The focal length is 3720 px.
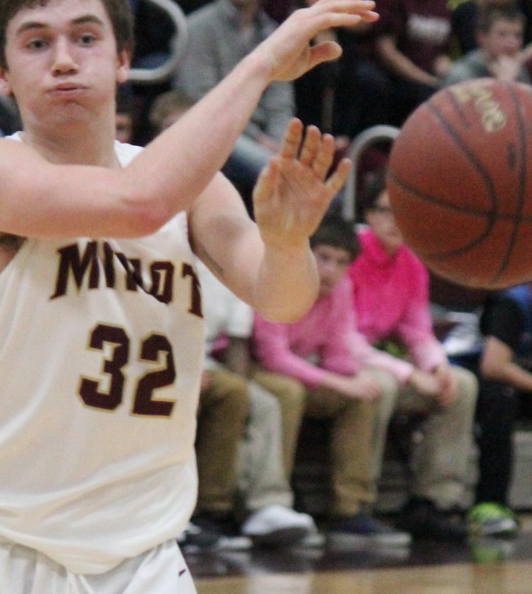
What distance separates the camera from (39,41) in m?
5.40

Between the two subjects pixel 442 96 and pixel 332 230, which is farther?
pixel 332 230

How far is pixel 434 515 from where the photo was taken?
57.0 feet

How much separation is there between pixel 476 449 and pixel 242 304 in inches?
113

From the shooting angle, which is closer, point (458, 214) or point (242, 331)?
point (458, 214)

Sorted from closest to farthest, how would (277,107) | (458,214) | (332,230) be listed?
(458,214)
(332,230)
(277,107)

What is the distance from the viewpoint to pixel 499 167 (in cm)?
1050

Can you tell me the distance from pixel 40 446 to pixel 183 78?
13.9 metres

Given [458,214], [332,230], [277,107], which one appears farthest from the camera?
[277,107]

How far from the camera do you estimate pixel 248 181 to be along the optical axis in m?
18.4

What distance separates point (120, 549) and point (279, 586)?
853 cm

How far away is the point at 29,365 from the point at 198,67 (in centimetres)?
1376

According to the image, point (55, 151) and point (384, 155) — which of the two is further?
point (384, 155)

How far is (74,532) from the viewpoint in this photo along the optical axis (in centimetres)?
527

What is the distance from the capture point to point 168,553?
17.8ft

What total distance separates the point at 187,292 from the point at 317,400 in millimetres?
11134

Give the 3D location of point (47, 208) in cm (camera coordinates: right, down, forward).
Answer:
(-30, -12, 518)

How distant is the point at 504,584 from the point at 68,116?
910cm

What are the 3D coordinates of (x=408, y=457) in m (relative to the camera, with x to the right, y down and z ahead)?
(0.70, 0.78, 18.18)

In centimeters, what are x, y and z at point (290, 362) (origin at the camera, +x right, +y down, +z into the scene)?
(11, 29, 1641)

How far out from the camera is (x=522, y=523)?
18.5m

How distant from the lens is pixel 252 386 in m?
16.2

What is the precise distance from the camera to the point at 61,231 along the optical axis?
519cm
